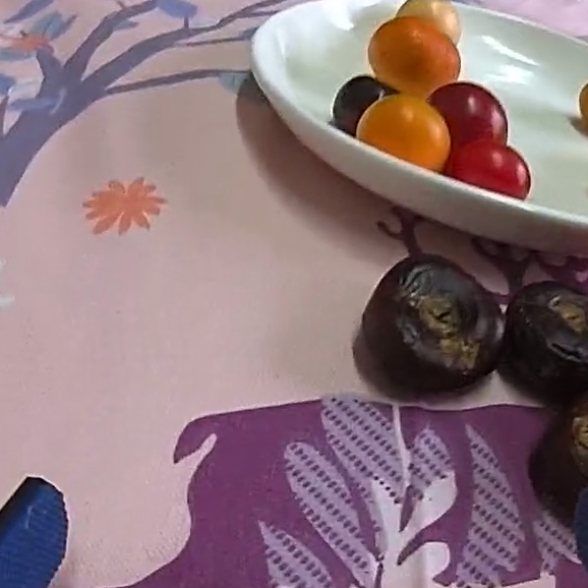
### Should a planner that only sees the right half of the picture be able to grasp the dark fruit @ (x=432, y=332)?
Yes

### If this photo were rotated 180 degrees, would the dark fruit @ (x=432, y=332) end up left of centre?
Yes

